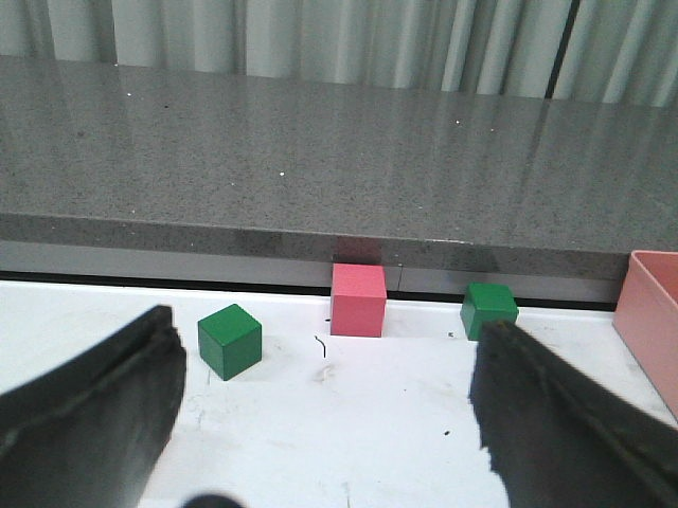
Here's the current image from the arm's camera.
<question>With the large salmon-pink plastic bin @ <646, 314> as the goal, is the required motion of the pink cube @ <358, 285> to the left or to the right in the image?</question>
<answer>right</answer>
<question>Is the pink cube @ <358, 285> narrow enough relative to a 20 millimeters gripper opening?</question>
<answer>No</answer>
